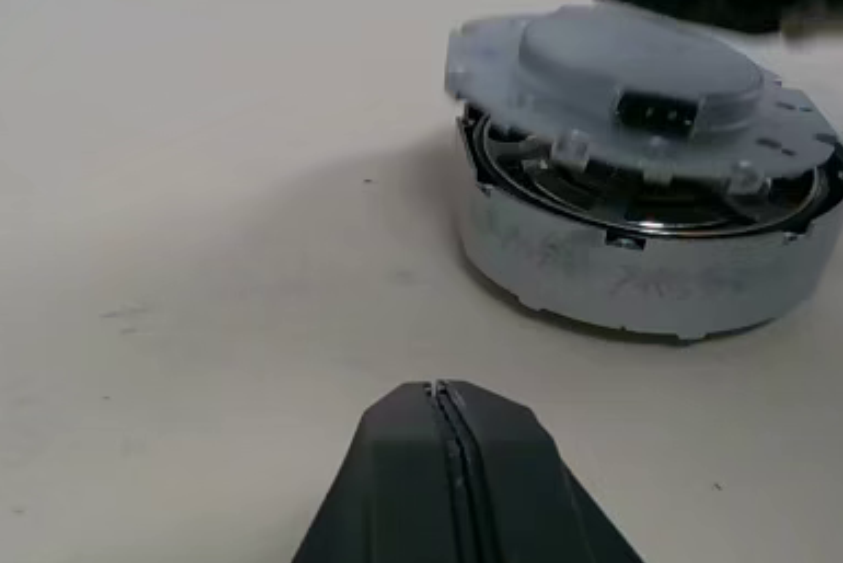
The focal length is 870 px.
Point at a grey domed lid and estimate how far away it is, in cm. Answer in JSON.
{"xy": [627, 88], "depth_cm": 18.1}
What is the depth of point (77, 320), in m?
0.198
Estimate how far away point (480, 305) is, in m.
0.203
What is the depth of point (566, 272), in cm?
18.9
